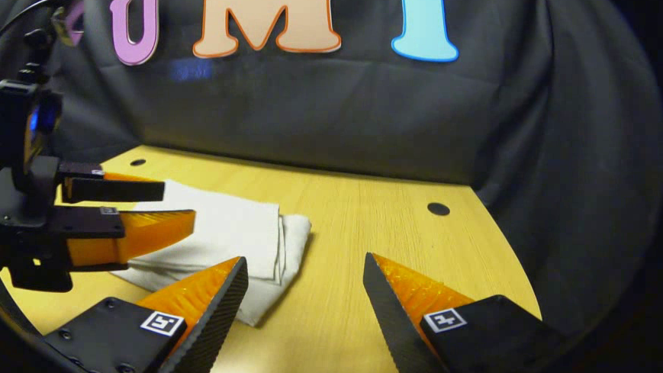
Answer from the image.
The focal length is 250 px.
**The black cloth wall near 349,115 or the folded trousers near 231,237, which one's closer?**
the folded trousers

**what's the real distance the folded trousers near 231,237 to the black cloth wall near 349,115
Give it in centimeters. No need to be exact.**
40 centimeters

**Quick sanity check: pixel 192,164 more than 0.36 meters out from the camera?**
yes

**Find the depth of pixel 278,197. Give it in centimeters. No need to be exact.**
53 centimeters

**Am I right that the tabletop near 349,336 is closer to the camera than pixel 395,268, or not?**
no

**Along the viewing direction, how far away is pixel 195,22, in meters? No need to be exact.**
0.41 meters

